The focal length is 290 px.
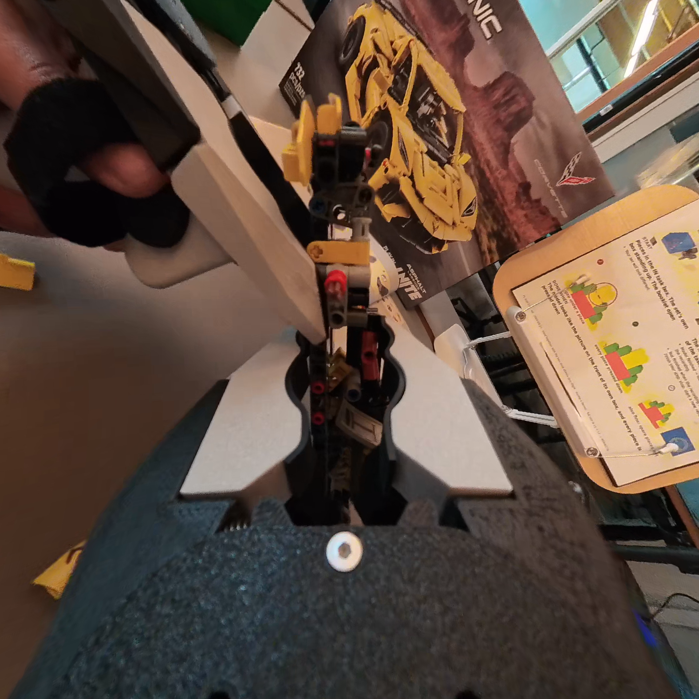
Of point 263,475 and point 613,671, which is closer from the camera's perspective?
point 613,671

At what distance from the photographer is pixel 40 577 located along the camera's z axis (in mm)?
122

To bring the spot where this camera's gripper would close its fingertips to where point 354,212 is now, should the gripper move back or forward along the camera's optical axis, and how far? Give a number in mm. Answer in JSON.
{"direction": "back", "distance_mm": 45}

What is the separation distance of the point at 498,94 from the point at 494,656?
0.45 m

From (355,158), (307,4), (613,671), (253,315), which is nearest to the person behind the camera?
(613,671)

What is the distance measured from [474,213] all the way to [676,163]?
13.759 feet

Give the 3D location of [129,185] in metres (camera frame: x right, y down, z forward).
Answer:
(-0.063, -0.047, 0.085)

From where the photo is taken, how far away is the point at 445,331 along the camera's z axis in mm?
532

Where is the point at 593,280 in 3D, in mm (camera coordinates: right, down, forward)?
(305, -87, 368)

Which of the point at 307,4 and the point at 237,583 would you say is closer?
the point at 237,583

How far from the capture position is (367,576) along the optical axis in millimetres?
47

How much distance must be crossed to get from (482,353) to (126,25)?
255.9 centimetres

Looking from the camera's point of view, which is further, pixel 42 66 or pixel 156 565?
pixel 42 66

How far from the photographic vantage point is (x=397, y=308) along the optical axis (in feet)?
1.42

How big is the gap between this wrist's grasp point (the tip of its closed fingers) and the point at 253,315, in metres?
0.13

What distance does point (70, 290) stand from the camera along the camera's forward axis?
17.0cm

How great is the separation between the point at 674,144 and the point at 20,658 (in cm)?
453.3

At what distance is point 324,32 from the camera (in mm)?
376

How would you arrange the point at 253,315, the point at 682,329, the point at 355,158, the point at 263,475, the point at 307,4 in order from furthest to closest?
the point at 307,4
the point at 682,329
the point at 253,315
the point at 355,158
the point at 263,475

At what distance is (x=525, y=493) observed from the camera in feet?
0.20

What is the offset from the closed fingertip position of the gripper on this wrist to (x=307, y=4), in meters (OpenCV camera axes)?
(-0.133, -1.085, 0.783)

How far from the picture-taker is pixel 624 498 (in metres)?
3.14

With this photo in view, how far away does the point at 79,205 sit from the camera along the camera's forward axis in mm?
94

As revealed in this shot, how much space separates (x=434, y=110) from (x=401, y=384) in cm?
40.1

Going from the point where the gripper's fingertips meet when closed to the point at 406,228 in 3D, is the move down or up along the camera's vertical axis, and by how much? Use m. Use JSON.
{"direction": "up", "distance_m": 0.156}

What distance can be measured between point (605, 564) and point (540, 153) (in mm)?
400

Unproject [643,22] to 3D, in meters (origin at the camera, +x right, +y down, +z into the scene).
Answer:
(2.932, -3.266, 2.928)
